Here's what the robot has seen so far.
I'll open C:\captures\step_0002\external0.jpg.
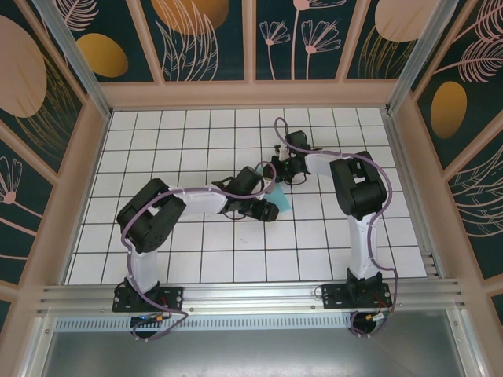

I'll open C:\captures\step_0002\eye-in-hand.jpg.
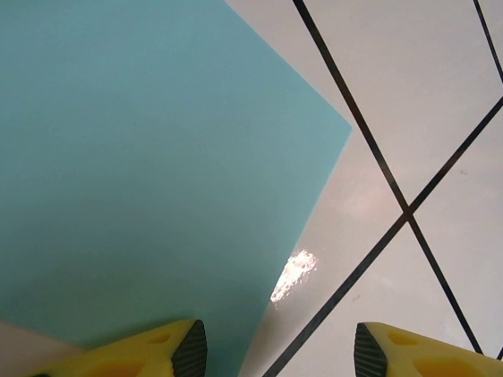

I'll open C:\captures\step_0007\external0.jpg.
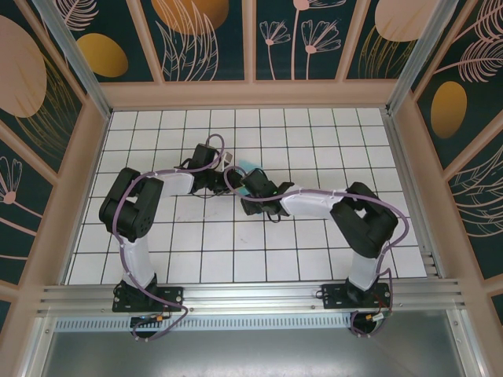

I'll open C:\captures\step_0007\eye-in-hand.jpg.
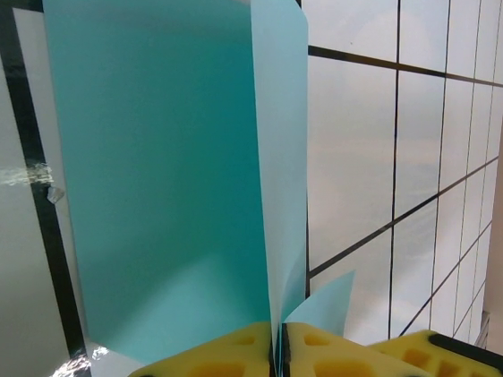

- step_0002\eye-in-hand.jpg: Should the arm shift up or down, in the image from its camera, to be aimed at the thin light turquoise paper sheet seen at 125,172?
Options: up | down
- up
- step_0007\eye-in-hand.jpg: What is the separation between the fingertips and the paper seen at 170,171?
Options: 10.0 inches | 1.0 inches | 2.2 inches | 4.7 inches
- 2.2 inches
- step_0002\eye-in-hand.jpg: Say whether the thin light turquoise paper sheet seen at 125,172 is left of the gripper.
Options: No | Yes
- Yes
